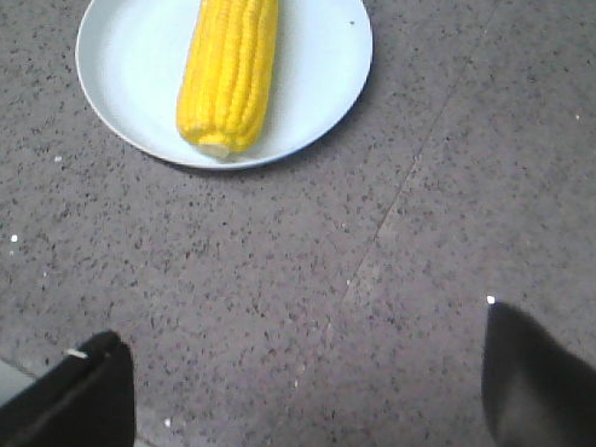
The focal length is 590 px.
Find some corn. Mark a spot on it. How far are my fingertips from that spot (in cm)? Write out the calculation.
Where the fingertips would meet: at (316, 371), depth ≈ 11.7 cm
Corn: at (230, 41), depth ≈ 34.5 cm
Ahead = object depth − fingertip depth = 34.5 − 11.7 = 22.8 cm
Right of the fingertips ≈ -4.4 cm
Down from the fingertips ≈ -12.8 cm
Straight-line distance = √(ahead² + right² + down²) = √(22.8² + (-4.4)² + (-12.8)²) = 26.5 cm
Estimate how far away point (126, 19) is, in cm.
40.2
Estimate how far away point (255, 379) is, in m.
0.31
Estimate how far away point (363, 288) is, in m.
0.33
